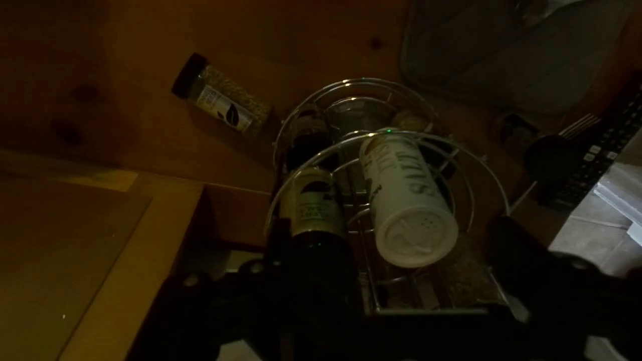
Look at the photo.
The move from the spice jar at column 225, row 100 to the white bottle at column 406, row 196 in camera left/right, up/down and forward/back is 131 mm right, 83 mm down and 161 mm back.
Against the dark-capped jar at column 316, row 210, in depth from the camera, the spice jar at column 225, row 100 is farther.
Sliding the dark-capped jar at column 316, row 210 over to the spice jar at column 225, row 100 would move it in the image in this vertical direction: up.
